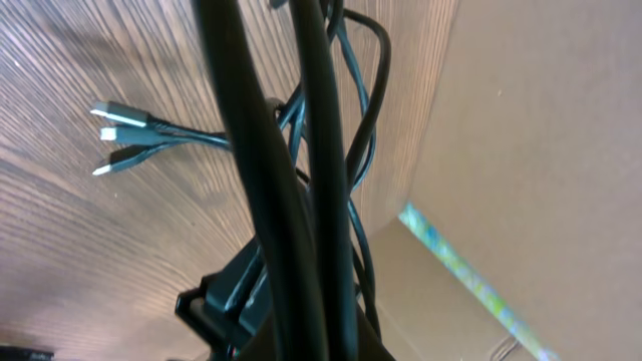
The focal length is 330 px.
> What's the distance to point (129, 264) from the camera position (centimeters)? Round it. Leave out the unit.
44
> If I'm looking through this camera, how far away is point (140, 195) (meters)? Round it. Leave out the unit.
0.37
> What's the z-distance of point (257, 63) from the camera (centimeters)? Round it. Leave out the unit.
35
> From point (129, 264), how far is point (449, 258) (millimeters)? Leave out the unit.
778
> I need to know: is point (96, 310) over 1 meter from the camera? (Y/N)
N
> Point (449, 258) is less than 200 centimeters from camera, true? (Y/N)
Y
